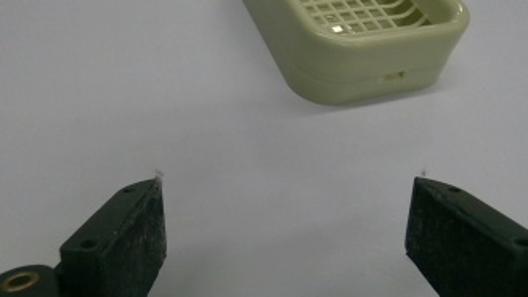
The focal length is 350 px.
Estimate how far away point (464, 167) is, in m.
0.150
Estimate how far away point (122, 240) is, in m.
0.072
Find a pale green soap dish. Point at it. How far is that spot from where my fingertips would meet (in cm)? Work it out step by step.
Where the fingertips would meet: pixel (282, 199), depth ≈ 11.2 cm
Pale green soap dish: pixel (361, 40), depth ≈ 14.3 cm
Forward = object depth - fingertip depth = 14.3 - 11.2 = 3.1 cm
Right of the fingertips ≈ 3.6 cm
Down from the fingertips ≈ -6.4 cm
Total distance = sqrt(forward^2 + right^2 + down^2) = sqrt(3.1^2 + 3.6^2 + (-6.4)^2) = 8.0 cm
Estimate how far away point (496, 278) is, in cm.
6.8
